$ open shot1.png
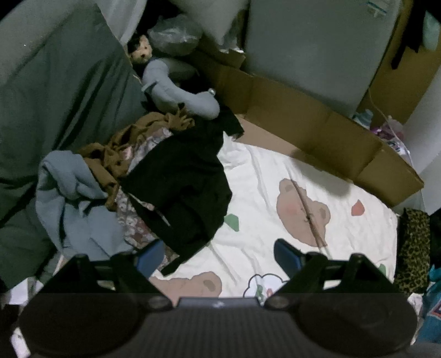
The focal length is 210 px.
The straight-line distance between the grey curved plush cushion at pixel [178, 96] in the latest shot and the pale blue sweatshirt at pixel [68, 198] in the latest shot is 40 cm.
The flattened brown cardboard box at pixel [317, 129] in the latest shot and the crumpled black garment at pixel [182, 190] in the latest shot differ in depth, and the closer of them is the crumpled black garment.
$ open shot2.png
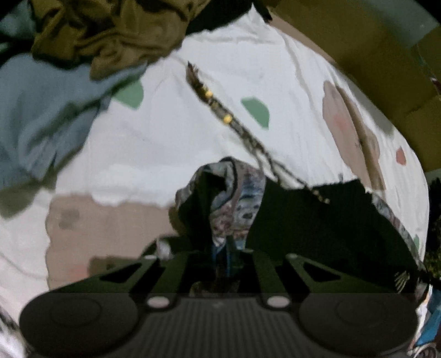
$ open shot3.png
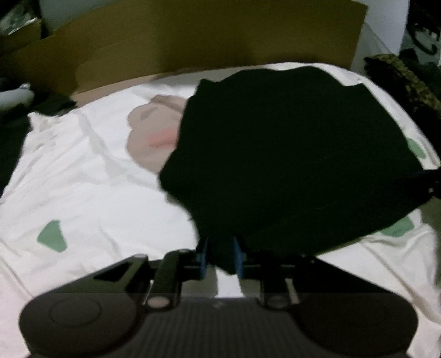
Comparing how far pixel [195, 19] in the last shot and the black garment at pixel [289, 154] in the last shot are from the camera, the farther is pixel [195, 19] in the last shot.
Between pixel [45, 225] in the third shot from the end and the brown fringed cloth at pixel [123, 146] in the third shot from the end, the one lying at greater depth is the brown fringed cloth at pixel [123, 146] in the third shot from the end.
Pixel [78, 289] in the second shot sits 6 cm from the camera.
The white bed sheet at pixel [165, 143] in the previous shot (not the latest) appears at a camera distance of 23 cm.
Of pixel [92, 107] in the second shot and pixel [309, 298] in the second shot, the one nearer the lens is pixel [309, 298] in the second shot.
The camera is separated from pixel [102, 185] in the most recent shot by 20 cm.
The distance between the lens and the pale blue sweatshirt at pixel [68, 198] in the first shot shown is 38 cm.
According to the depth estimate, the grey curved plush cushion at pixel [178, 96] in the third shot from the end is 53 cm from the camera.
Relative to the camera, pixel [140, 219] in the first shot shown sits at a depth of 45 cm.
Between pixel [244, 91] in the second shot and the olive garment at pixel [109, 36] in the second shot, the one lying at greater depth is pixel [244, 91] in the second shot.
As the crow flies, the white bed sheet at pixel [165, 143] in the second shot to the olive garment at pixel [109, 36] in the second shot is 17 cm.
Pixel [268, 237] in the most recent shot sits 16 cm from the camera.
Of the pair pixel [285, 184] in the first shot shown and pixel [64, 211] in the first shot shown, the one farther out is pixel [285, 184] in the first shot shown.
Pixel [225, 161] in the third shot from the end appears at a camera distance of 63 cm.
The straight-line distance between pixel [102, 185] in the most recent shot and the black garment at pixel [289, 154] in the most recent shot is 20 cm.
